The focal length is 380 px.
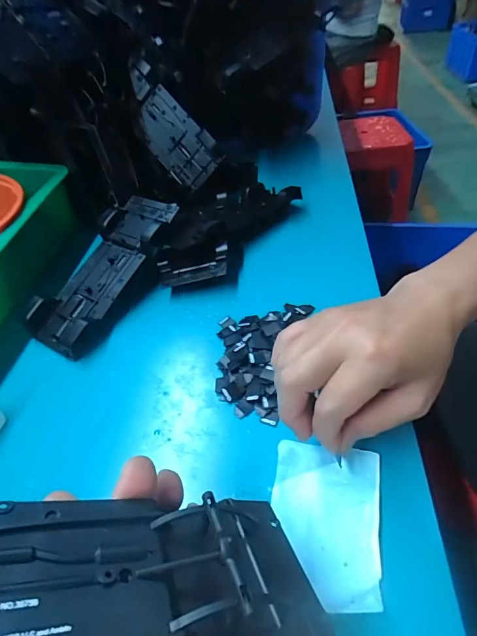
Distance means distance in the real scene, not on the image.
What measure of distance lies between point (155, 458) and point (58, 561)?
155 millimetres

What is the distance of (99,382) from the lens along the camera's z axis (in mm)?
345

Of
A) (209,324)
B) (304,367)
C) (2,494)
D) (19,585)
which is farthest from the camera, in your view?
(209,324)

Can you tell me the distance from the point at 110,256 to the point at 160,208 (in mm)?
77

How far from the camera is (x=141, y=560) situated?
145mm

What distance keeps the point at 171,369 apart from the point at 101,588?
22.1 cm

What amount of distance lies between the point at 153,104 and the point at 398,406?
0.47m

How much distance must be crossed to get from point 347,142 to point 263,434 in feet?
3.95

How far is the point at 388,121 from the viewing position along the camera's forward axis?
1.33 m

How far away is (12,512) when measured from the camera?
5.65 inches

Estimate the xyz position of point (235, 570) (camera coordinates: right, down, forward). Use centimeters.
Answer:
(-0.1, 9.4, 14.1)

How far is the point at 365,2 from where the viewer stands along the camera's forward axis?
181.8 centimetres

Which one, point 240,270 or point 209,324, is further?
point 240,270

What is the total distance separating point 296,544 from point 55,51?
0.49m

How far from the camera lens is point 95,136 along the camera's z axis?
0.42 metres

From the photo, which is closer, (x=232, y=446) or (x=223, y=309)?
(x=232, y=446)

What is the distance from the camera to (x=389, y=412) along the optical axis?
224 mm

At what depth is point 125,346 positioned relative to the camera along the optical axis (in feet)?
1.21

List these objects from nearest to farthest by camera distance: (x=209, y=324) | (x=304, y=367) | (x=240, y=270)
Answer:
(x=304, y=367), (x=209, y=324), (x=240, y=270)

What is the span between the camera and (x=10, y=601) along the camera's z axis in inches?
4.64

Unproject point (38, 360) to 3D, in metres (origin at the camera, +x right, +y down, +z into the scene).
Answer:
(-0.197, 0.042, 0.372)

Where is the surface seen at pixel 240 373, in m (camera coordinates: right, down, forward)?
(0.001, 0.048, 0.324)

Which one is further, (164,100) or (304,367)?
(164,100)
